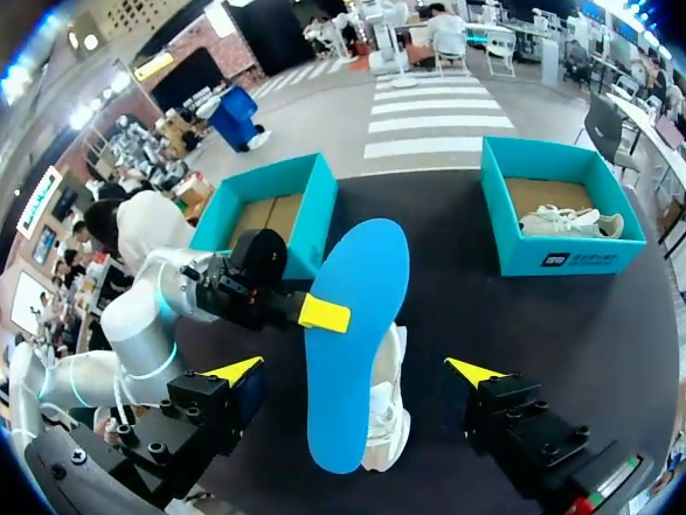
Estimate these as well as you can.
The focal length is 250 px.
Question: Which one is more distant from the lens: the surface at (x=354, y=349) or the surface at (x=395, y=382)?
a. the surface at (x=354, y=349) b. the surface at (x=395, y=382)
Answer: b. the surface at (x=395, y=382)

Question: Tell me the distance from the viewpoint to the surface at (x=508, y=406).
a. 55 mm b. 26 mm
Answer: a. 55 mm

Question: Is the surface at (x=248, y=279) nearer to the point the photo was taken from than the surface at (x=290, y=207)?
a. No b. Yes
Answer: b. Yes

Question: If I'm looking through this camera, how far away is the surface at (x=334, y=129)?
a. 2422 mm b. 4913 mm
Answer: a. 2422 mm

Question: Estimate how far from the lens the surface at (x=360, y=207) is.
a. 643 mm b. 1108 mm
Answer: a. 643 mm

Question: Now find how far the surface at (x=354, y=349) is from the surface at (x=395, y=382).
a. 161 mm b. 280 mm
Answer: a. 161 mm

